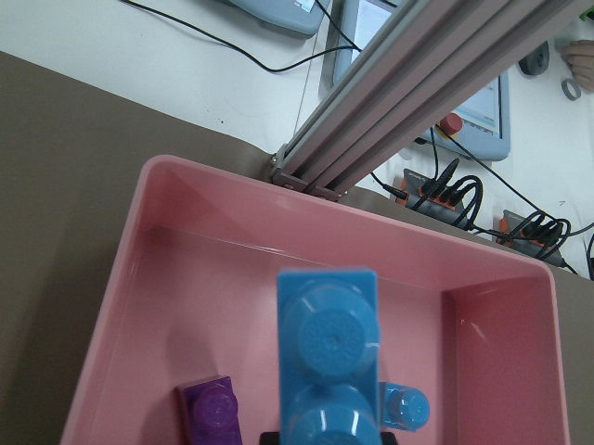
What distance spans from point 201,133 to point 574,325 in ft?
1.505

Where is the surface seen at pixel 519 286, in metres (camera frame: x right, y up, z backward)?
(0.192, -0.054, -0.374)

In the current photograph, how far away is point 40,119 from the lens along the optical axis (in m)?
0.333

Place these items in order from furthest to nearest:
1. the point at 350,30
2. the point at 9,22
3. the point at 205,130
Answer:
1. the point at 350,30
2. the point at 9,22
3. the point at 205,130

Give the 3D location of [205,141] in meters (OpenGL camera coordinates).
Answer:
(-0.081, 0.074, -0.380)

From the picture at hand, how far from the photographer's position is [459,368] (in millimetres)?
408

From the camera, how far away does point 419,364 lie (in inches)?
15.54

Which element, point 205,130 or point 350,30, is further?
point 350,30

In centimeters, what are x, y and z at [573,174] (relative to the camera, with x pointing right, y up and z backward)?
(47.7, 8.7, -74.5)

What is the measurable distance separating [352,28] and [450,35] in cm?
42.7

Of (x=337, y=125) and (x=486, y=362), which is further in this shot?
(x=486, y=362)

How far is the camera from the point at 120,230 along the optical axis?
1.081 ft

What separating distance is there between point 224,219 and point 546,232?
47.8 cm

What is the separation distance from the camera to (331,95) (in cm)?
30.0

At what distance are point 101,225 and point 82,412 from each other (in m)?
0.154

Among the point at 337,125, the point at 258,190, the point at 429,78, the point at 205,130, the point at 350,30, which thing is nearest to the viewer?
the point at 429,78

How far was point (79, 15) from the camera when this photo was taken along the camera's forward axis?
1.613 feet

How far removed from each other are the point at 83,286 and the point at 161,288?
0.173 feet

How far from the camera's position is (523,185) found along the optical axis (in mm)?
688

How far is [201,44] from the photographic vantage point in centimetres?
54.5

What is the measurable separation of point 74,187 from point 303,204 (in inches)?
6.98

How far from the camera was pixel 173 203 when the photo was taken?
30.3cm

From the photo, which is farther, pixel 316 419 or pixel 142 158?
pixel 142 158
